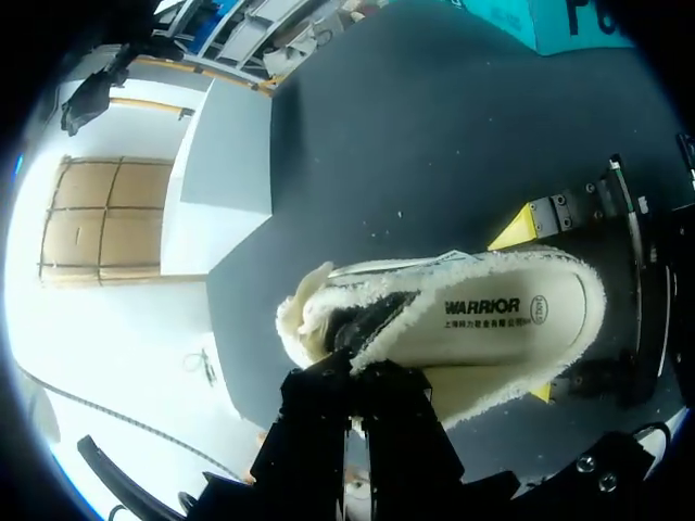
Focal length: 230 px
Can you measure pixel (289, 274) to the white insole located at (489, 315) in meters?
0.235m
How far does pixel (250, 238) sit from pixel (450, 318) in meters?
0.334m
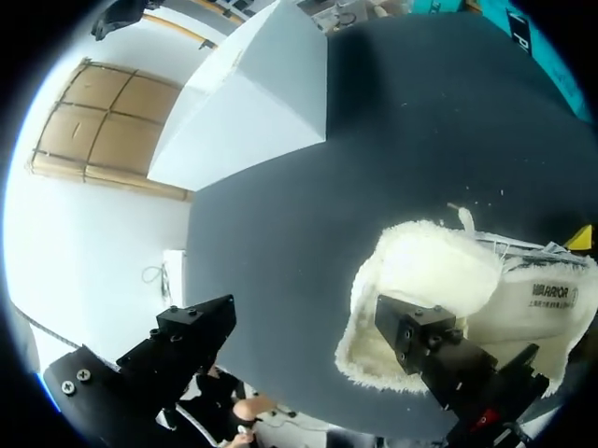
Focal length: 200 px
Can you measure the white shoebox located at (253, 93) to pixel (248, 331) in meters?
0.306m
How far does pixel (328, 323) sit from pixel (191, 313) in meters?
0.156m
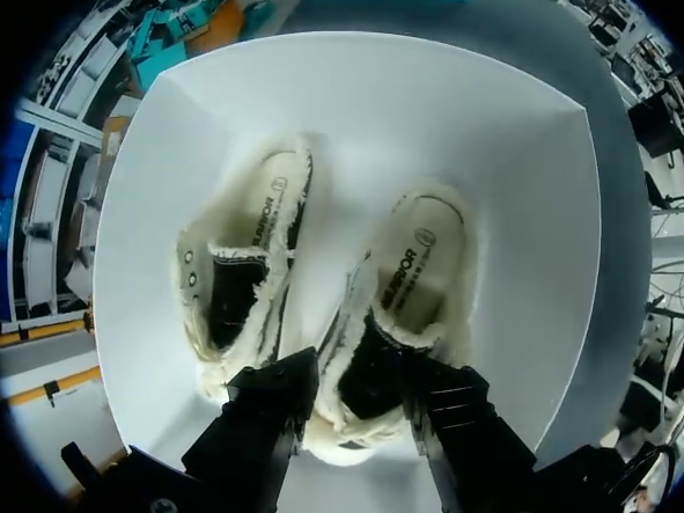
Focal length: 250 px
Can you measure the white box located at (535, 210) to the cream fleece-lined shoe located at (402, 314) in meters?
0.132m
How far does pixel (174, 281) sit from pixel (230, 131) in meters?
0.181m
